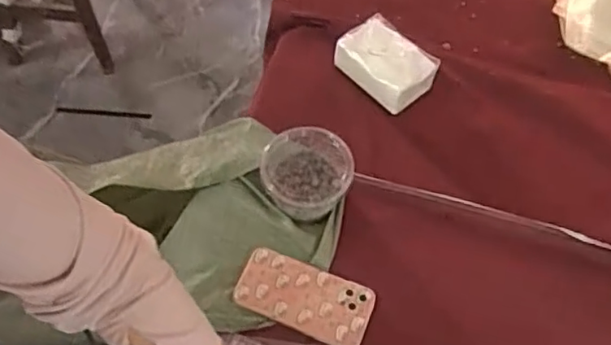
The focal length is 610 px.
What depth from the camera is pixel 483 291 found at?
74.6 centimetres

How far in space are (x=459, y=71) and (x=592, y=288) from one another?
0.359 metres

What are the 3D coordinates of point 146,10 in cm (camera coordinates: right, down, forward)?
(-44.8, -45.5, 173.5)

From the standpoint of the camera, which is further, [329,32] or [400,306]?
[329,32]

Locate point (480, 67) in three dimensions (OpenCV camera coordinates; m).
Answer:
(0.265, -0.159, 0.931)

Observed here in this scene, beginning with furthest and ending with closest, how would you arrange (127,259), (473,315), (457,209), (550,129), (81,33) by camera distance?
1. (81,33)
2. (550,129)
3. (457,209)
4. (473,315)
5. (127,259)

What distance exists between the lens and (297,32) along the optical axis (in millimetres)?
959

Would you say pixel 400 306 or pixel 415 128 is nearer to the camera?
pixel 400 306

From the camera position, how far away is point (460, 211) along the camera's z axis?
2.653 feet

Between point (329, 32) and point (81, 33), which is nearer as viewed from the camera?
point (329, 32)

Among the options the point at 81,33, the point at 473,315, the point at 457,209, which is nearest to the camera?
the point at 473,315

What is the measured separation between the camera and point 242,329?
0.709 meters

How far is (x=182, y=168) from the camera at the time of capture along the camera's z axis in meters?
0.845

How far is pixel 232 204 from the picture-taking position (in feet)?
2.628

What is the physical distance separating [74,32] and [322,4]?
84.0 cm

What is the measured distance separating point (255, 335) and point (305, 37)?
46.1 cm

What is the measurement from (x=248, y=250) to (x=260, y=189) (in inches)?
3.22

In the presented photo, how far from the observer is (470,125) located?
2.925 ft

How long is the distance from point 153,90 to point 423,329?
44.29 inches

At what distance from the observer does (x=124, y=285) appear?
428 mm

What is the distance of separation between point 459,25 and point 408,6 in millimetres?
91

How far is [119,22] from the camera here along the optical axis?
1.685 meters

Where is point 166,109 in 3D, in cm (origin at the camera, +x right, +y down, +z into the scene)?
(-36.0, -16.4, 159.8)
